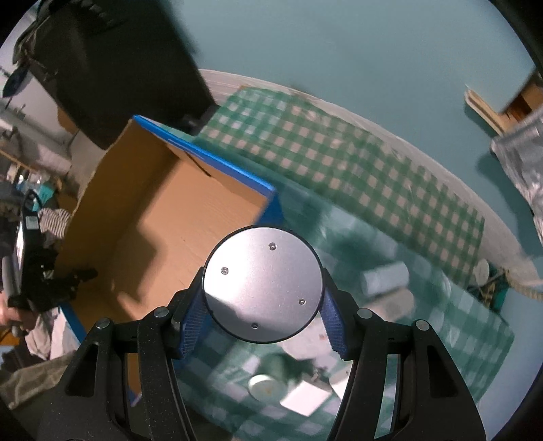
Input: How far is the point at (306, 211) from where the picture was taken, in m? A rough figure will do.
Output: 0.26 m.
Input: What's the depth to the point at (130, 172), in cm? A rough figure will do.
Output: 26 cm.
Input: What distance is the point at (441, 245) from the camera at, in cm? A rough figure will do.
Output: 50 cm.
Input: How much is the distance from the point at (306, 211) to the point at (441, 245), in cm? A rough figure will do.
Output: 59 cm.
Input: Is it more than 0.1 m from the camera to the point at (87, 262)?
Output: Yes.
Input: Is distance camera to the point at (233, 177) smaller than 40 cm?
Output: Yes.
